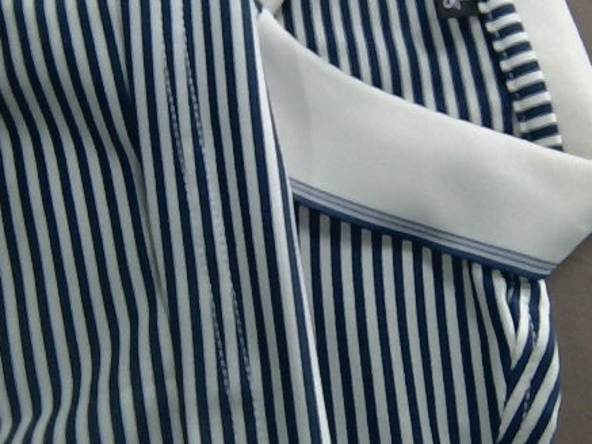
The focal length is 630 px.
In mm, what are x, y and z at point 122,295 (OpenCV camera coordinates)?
(-51, 22, 185)

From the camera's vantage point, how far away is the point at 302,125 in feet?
0.62

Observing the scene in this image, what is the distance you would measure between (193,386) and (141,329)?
0.076 ft

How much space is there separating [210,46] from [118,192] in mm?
52

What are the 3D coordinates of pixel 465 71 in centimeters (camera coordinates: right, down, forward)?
(5.3, -4.8, 19.7)

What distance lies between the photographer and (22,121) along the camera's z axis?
194mm

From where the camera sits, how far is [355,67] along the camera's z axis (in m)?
0.20

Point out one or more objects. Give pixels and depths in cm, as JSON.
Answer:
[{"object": "collar", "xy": [420, 169], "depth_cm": 18.5}]

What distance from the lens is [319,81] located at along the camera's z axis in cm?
19.3

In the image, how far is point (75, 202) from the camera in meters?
0.19

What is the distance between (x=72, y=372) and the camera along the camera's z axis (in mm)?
182

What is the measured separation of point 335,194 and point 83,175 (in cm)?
7.6

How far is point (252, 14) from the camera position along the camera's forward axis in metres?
0.19

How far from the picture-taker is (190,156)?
0.18m

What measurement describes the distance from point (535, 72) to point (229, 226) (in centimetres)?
10.5
